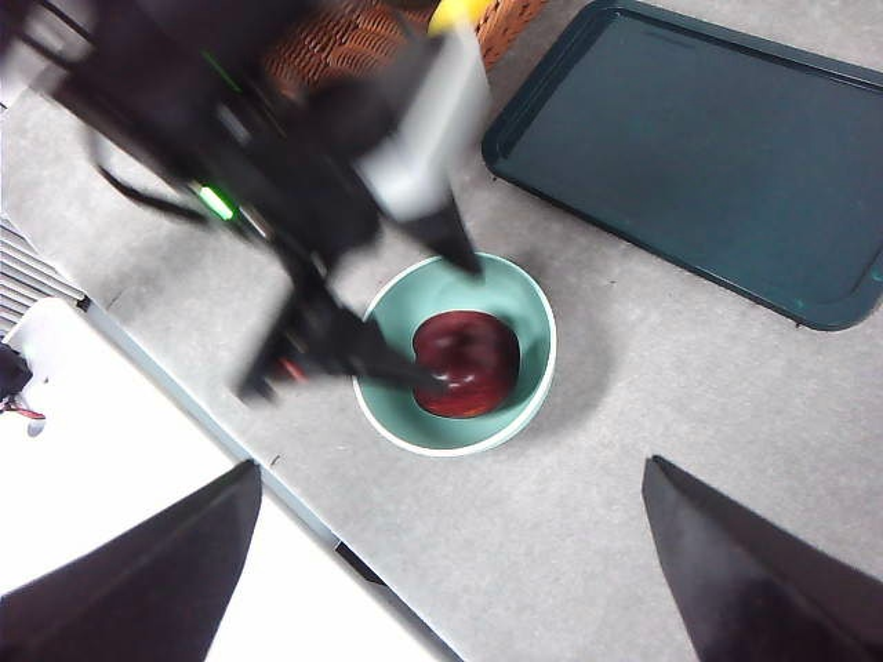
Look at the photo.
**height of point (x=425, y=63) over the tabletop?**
21.4 centimetres

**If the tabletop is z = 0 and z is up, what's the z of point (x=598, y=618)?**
0.0 centimetres

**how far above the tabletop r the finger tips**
24.0 centimetres

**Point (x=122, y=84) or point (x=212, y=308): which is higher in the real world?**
point (x=122, y=84)

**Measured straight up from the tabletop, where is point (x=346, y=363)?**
12.2 centimetres

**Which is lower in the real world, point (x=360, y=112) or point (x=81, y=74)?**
point (x=360, y=112)

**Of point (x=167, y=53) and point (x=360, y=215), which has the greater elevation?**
point (x=167, y=53)

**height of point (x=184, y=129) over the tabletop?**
23.3 centimetres

